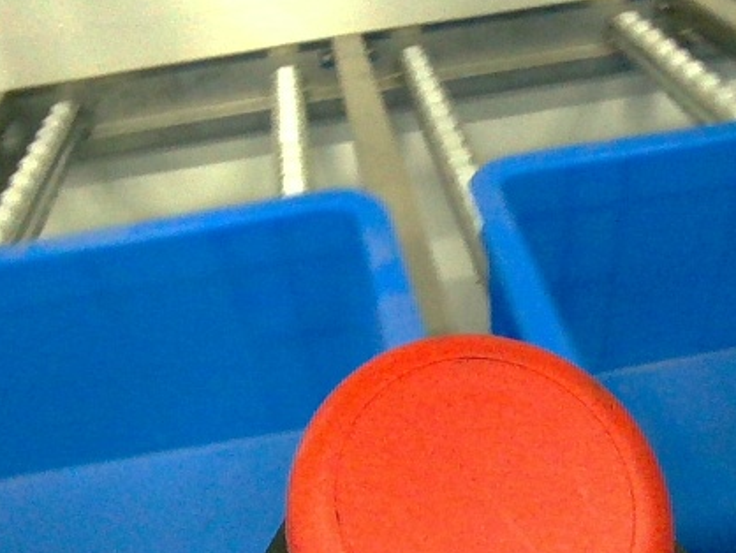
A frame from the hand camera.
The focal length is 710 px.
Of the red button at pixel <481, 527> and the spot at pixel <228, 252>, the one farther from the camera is the spot at pixel <228, 252>.
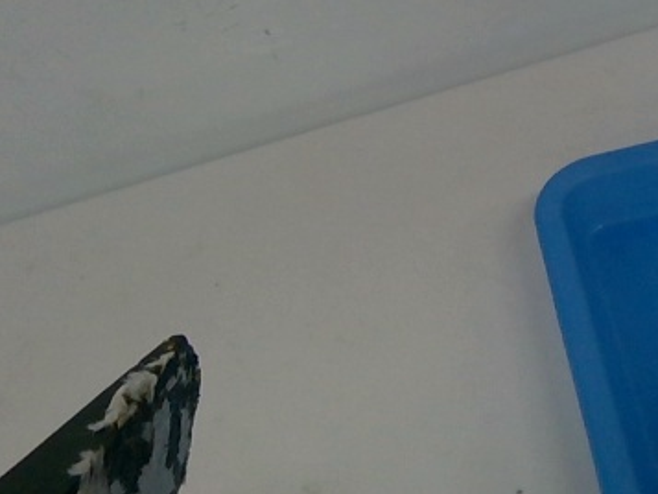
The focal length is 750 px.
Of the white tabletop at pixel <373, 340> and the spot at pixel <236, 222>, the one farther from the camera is the spot at pixel <236, 222>.
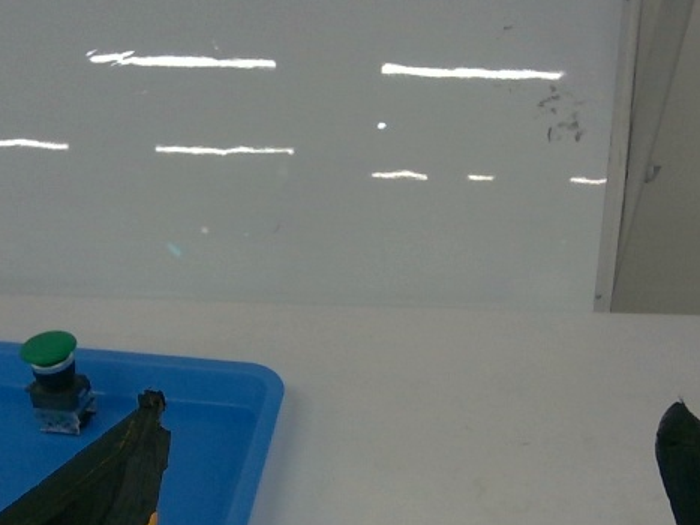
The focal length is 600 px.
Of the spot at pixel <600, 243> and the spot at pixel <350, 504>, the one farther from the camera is the spot at pixel <600, 243>.
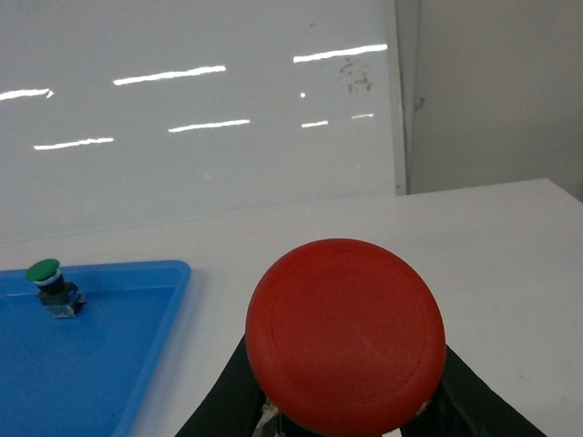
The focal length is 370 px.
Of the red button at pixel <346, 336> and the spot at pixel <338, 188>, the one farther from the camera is the spot at pixel <338, 188>.
